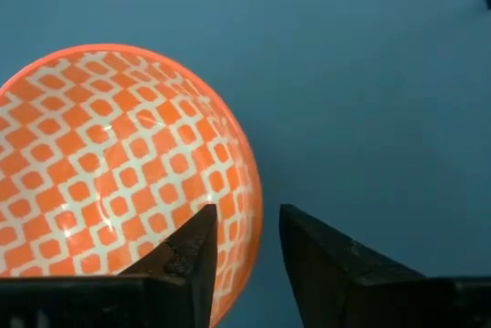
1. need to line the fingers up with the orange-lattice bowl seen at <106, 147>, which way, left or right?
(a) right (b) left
b
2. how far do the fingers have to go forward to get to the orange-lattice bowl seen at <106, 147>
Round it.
0.04m
